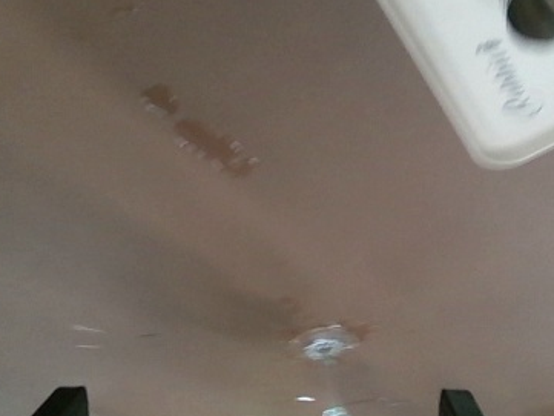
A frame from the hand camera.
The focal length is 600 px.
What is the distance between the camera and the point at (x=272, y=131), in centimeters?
roughly 44.7 cm
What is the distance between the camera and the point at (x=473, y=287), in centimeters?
roughly 62.3 cm
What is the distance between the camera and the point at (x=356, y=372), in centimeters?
roughly 73.6 cm
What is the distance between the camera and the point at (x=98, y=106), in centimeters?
roughly 41.9 cm
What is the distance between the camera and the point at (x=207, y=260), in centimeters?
roughly 55.2 cm
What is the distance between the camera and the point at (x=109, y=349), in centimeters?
roughly 64.8 cm
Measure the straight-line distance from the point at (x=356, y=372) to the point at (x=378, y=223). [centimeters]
roughly 27.6 cm
